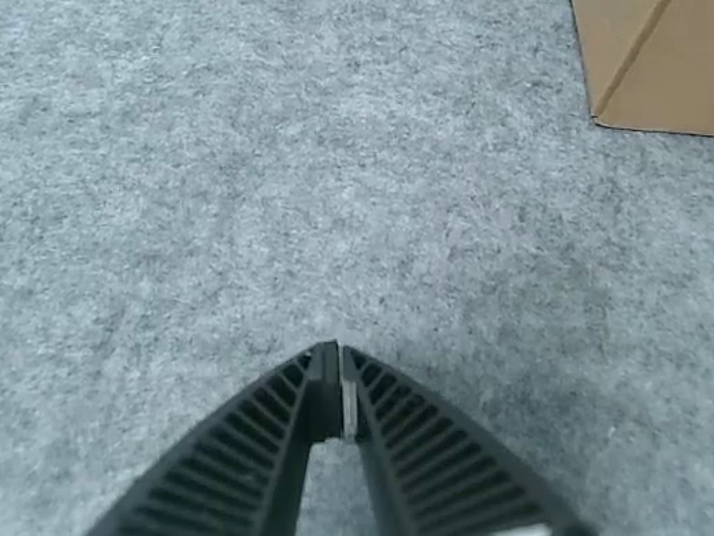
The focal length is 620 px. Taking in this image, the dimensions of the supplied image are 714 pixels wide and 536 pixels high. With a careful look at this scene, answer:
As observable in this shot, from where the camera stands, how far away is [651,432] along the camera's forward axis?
0.180m

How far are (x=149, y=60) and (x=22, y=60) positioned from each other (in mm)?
44

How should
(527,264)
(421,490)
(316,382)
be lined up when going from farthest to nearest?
1. (527,264)
2. (316,382)
3. (421,490)

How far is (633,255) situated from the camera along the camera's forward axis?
0.676ft

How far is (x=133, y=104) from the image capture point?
218 millimetres

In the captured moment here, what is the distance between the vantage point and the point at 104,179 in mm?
204

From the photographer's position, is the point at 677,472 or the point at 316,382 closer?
the point at 316,382

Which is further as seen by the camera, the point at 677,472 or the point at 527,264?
the point at 527,264

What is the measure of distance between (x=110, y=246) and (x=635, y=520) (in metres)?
0.172

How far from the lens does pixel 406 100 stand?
229 millimetres

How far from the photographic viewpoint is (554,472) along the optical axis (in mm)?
173

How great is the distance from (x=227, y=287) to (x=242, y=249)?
0.045ft

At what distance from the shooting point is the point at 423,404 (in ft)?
0.364

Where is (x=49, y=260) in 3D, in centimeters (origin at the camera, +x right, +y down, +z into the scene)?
(-9.3, -0.2, 19.0)

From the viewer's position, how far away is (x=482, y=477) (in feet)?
0.297

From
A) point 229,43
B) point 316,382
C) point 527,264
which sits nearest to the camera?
point 316,382

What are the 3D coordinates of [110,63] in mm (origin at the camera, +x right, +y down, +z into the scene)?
(-89, -74, 226)

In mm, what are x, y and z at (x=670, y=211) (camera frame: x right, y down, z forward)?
(111, -20, 216)

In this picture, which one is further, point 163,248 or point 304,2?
point 304,2

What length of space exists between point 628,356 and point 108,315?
157 mm

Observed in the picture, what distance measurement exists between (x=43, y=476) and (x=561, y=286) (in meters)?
0.159

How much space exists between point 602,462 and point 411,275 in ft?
0.255

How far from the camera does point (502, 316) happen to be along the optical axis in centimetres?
19.3
